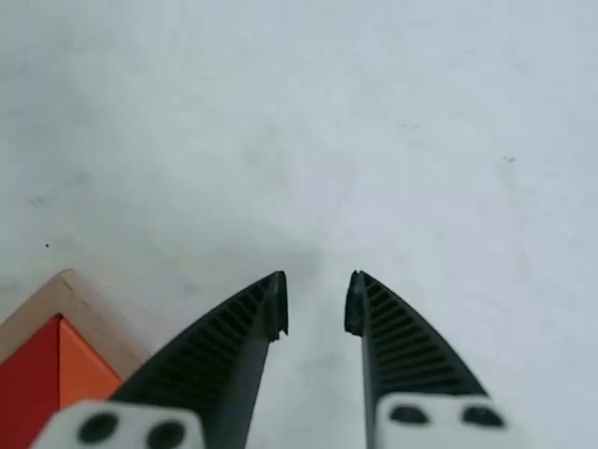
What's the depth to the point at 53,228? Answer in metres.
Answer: 0.140 metres
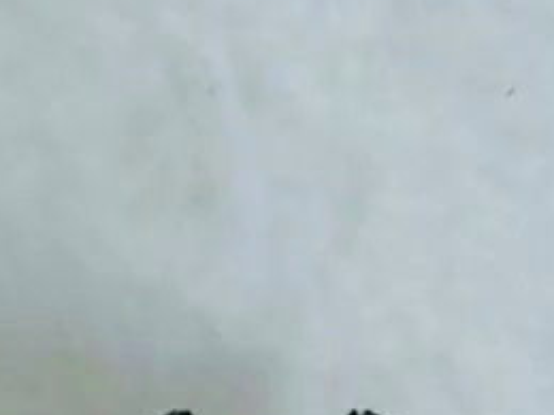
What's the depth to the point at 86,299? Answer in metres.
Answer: 0.137 metres
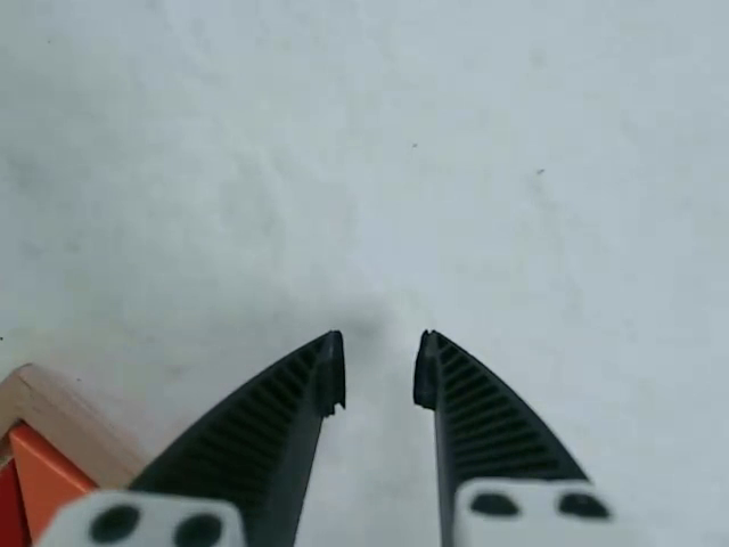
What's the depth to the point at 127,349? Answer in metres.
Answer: 0.145 metres
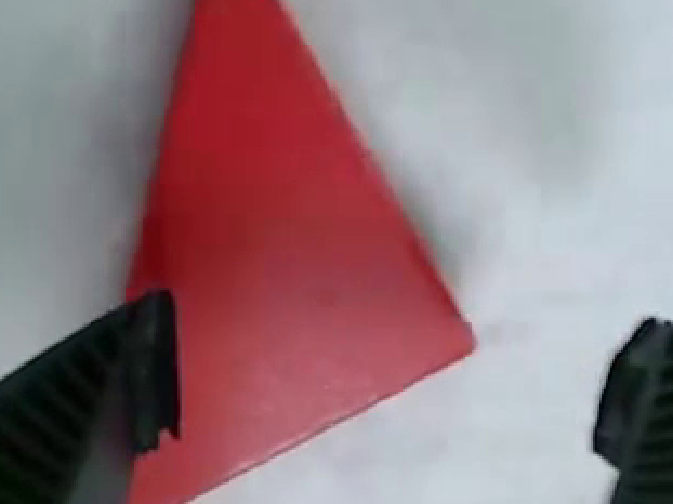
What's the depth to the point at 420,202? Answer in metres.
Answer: 0.141 metres
